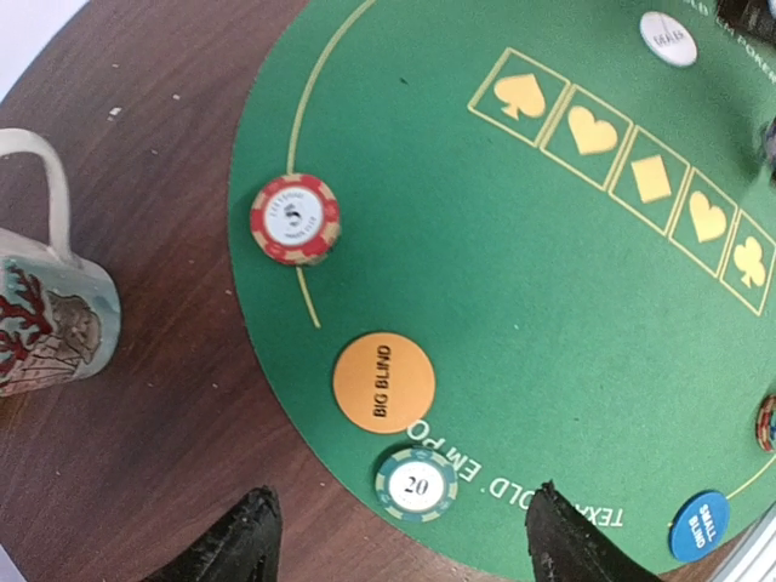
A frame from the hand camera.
Query: The blue button disc @ 699,528 or the mug: which one is farther away from the camera?
Result: the blue button disc
Query: How wide does the orange round plastic button disc @ 383,372 measure? Answer in metres.
Result: 0.049 metres
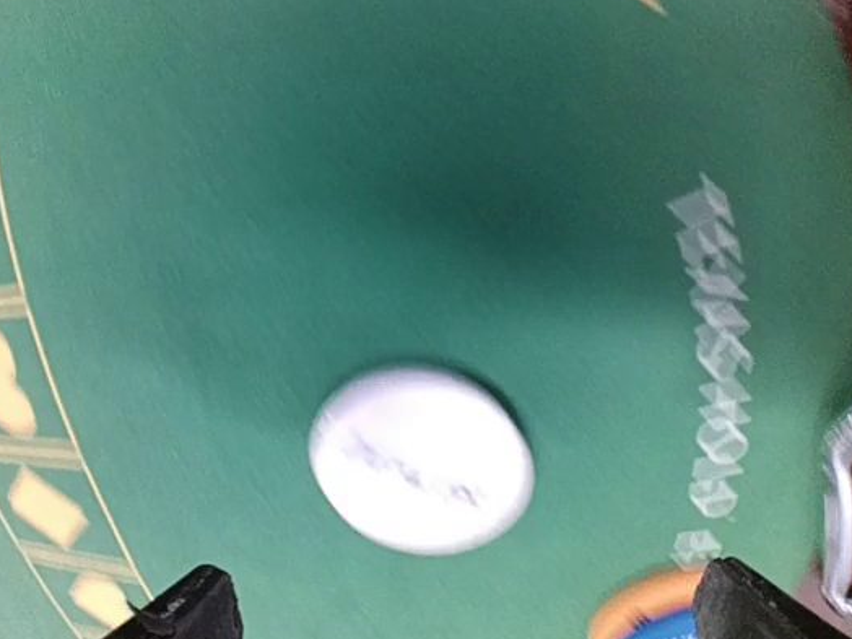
Query: How wide does the white DEALER button measure? Answer in metres.
Result: 0.051 metres
